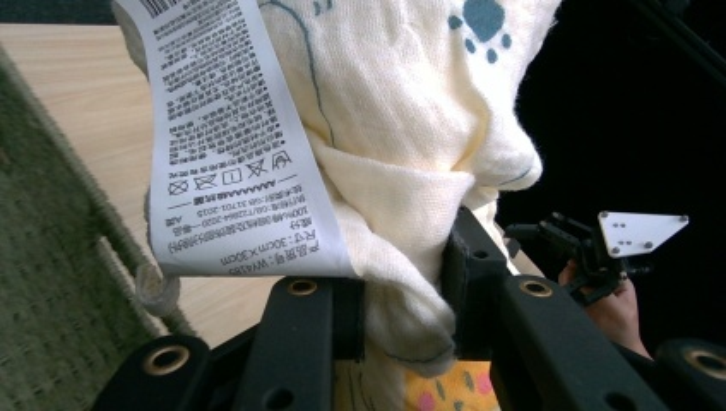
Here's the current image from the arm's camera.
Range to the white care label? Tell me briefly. Maybe 7.9 cm.
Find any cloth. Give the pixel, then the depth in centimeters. (403, 154), 8.0 cm
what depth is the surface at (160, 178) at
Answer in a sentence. The depth is 7.9 cm.
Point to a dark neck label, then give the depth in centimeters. I can't find the dark neck label in this picture.
